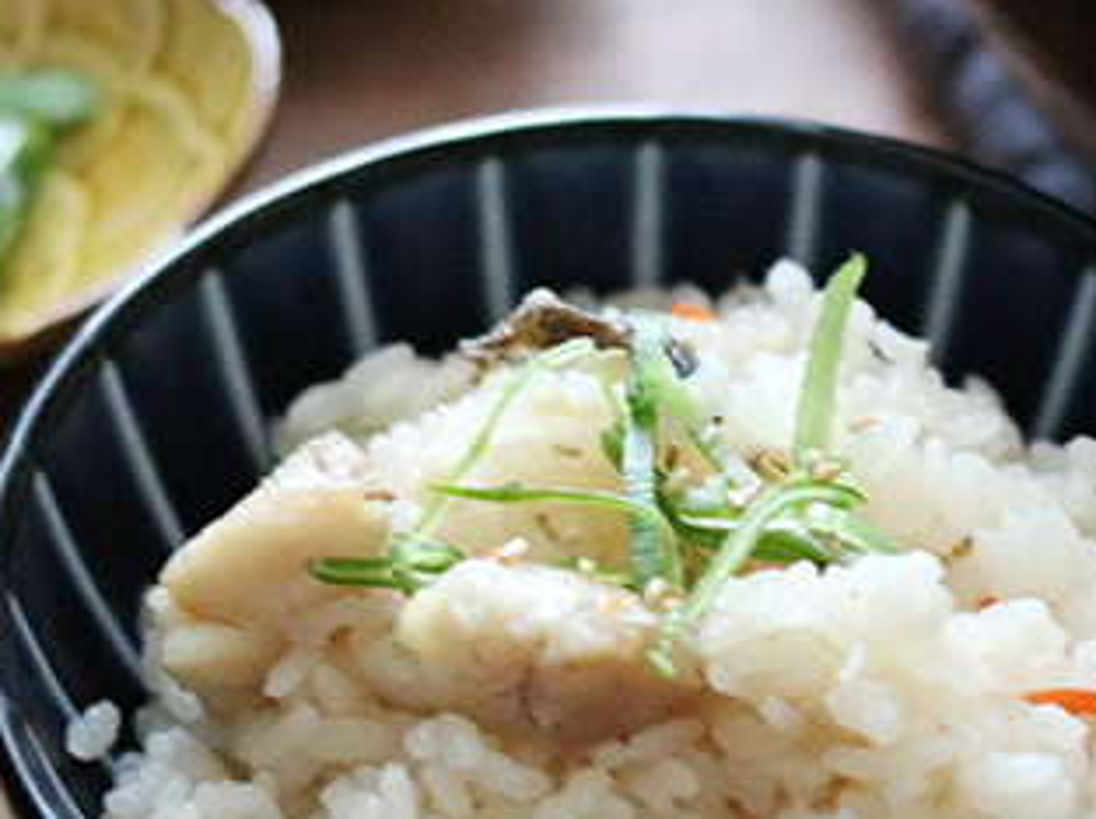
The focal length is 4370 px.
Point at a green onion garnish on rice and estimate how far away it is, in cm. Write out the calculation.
Pixel: (653, 491)
Edge pixels: (316, 561), (842, 456)
Size in the image = √((842 - 316)² + (561 - 456)²) = 536 px
True size ≈ 4.9 cm
Distance = focal length · true size / size in the image = 4370 · 4.9 / 536 = 39.9 cm
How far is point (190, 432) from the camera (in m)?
0.427
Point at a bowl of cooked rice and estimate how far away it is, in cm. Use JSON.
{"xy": [649, 659], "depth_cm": 37.8}
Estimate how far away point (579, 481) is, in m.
0.405
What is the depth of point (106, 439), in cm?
41.5
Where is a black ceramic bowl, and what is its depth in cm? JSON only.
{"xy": [453, 281], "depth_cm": 44.3}
